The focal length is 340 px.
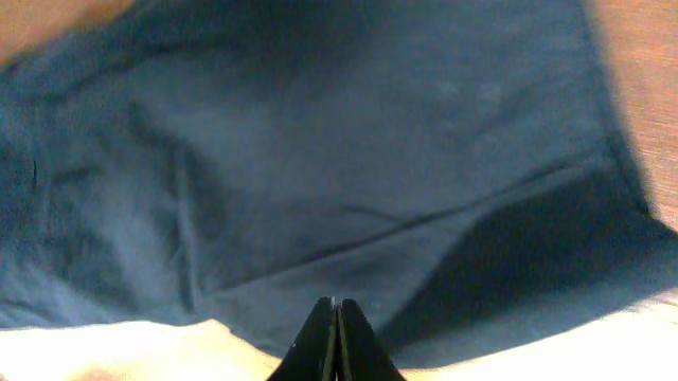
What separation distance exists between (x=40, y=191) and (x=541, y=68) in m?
0.446

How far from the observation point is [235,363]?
0.918 feet

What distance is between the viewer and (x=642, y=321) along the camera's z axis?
184mm

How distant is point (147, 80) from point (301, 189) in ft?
0.543

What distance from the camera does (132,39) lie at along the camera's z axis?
28.6 cm

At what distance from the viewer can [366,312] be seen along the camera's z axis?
0.771ft

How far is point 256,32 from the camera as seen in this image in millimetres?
247

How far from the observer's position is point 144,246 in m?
0.300

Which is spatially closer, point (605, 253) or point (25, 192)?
point (605, 253)

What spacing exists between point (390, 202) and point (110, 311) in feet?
0.927

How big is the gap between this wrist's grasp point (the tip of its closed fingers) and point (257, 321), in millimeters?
198

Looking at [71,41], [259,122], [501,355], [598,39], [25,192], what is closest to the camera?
[598,39]

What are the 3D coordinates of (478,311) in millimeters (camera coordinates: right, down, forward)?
(87, 75, 209)

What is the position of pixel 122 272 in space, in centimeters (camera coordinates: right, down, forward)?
(-19.5, 7.6, 31.1)

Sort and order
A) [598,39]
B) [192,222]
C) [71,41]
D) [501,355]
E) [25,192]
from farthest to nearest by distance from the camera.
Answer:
[25,192] > [71,41] > [192,222] > [501,355] > [598,39]

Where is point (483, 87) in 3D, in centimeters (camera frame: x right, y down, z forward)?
(8.7, -6.0, 20.1)

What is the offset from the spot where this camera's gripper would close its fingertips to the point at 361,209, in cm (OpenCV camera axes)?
(1.8, -2.1, 13.8)

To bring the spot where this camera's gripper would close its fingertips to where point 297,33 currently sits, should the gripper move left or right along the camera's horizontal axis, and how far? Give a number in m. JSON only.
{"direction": "left", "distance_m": 0.027}

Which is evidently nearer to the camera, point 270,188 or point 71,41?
point 270,188

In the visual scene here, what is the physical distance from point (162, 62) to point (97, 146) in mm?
105

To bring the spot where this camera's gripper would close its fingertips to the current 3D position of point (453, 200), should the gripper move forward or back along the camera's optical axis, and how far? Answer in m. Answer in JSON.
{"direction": "forward", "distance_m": 0.117}

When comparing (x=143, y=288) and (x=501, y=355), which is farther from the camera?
(x=143, y=288)

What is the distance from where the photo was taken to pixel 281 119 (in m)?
0.247

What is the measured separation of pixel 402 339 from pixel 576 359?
10.0 centimetres

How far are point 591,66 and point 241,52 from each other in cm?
22.2

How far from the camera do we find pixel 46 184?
1.120ft

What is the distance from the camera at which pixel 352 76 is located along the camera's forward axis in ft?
0.743
